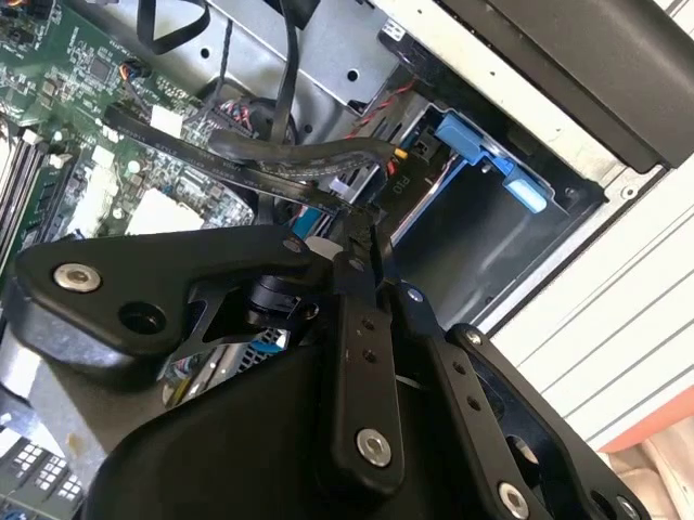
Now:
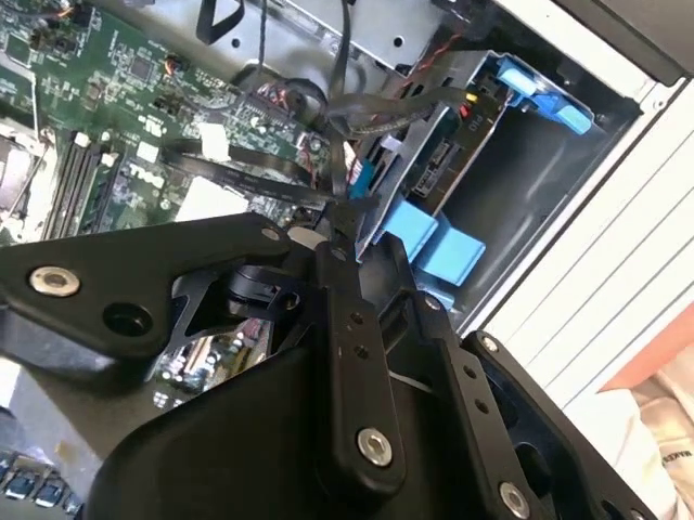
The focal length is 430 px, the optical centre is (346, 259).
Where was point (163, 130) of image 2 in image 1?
[120, 136]
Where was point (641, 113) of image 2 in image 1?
[605, 200]
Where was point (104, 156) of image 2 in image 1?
[52, 157]
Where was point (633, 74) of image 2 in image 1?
[598, 153]
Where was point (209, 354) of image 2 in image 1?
hidden
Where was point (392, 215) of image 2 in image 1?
hidden
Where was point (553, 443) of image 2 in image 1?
on the gripper
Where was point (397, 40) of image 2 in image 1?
[351, 74]
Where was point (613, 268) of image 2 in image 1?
[601, 338]
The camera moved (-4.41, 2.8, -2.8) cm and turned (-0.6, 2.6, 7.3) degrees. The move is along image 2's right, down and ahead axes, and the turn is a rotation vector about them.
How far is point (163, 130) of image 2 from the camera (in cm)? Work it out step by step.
Same point in image 1: (120, 136)
Lens distortion: small
With the camera's turn undone = (120, 136) rotated by (0.6, -2.6, -7.3) degrees = (79, 160)
Shift in x = 79 - 163 = -84 px
Pixels from centre = 79 - 346 = -267 px
Depth = (focal length × move right - pixels from centre × move ahead) / shift = (430 × (-4.41) - (-267) × (-2.8)) / (-84) = (-1896.3 - 747.6) / (-84) = -2643.9 / (-84) = 31.5 cm
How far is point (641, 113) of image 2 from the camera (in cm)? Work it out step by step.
Same point in image 1: (605, 200)
Lens distortion: small
With the camera's turn undone = (605, 200) rotated by (0.6, -2.6, -7.3) degrees = (570, 166)
Shift in x = 570 - 641 = -71 px
Pixels from centre = 570 - 346 = 224 px
Depth = (focal length × move right - pixels from centre × move ahead) / shift = (430 × (-4.41) - 224 × (-2.8)) / (-71) = (-1896.3 - (-627.2)) / (-71) = -1269.1 / (-71) = 17.9 cm
